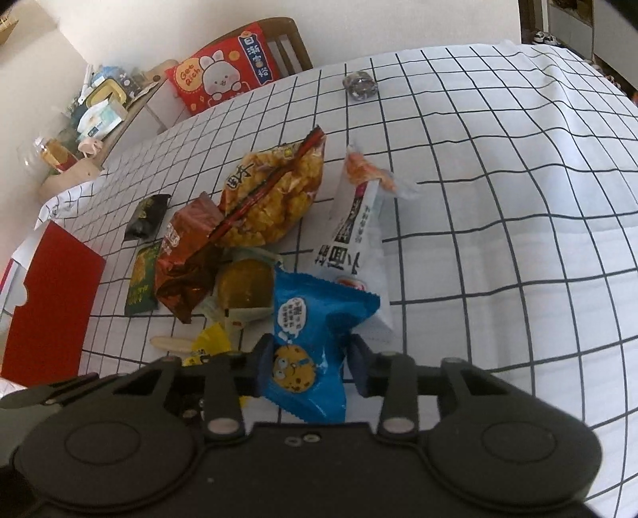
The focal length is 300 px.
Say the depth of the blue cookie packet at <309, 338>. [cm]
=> 14.0
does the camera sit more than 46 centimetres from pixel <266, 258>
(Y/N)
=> N
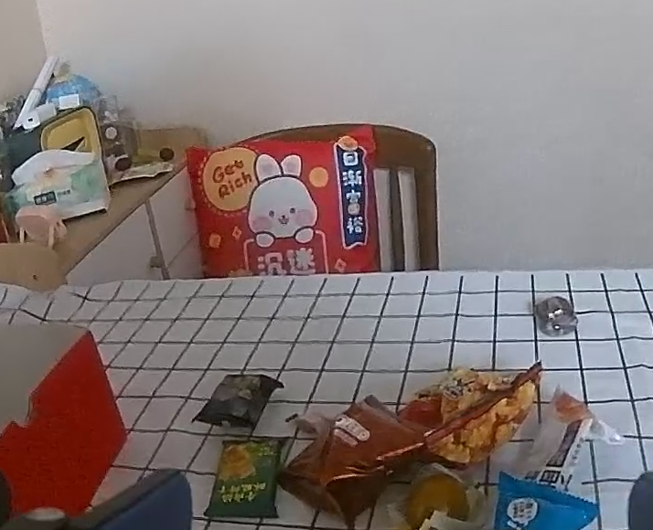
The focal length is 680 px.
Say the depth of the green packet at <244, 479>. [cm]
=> 47.3
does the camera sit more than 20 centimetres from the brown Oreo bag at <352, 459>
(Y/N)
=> Y
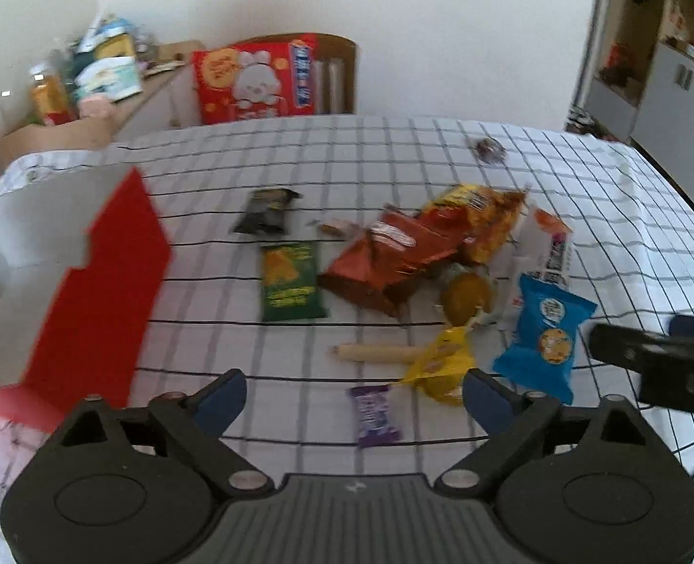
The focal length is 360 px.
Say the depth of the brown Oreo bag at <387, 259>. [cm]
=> 26.1
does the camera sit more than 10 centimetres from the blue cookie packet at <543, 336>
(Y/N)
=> Y
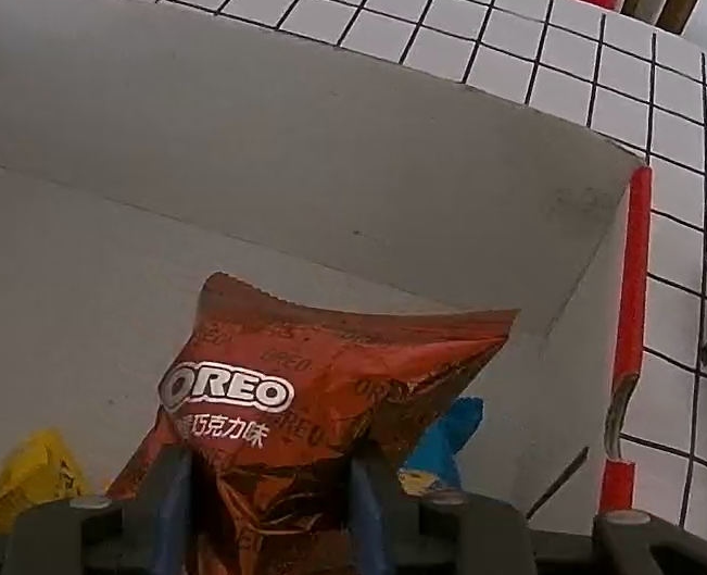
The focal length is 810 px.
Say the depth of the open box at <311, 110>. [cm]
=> 30.1
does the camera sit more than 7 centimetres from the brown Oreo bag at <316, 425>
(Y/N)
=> Y
